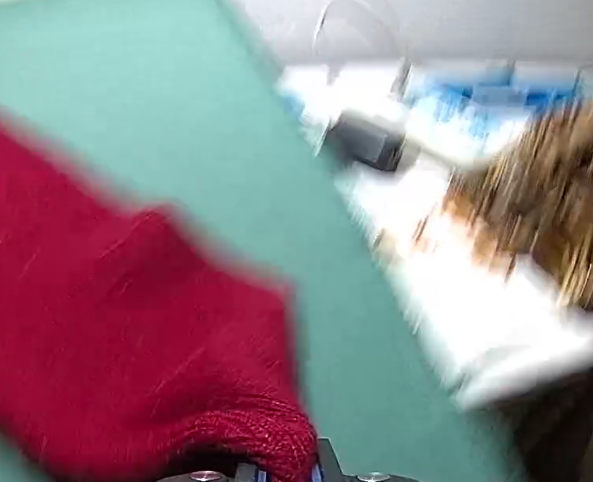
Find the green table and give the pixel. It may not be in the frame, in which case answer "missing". x=125, y=44
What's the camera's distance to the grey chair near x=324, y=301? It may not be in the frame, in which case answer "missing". missing
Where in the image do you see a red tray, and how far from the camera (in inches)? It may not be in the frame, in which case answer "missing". missing
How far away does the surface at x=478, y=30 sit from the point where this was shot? The camera sees the surface at x=478, y=30 at a depth of 28.7 inches.
